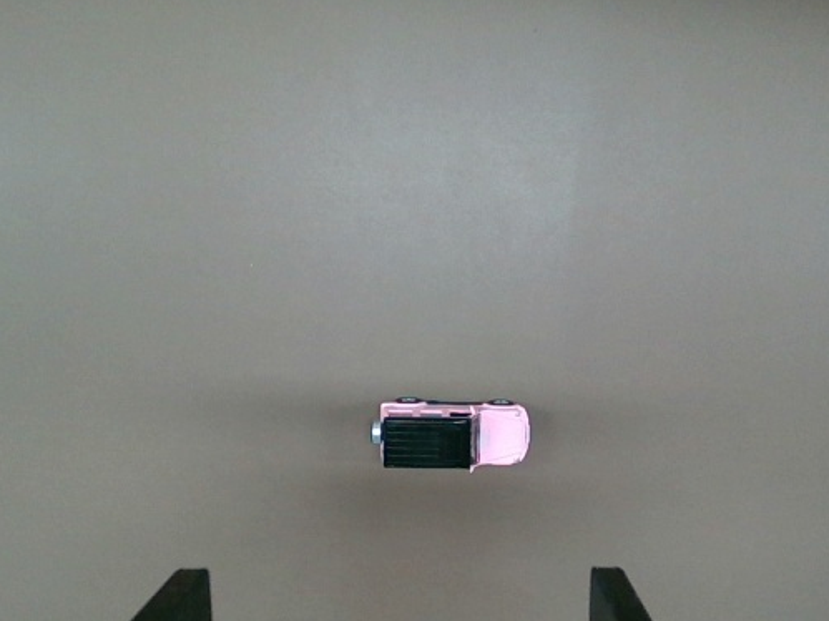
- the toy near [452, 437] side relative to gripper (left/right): Right.
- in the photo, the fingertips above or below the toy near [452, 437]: Below.
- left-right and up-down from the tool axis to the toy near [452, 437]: Right 1.8 centimeters; down 4.8 centimeters.
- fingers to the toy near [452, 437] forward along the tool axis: 34.8 centimeters.
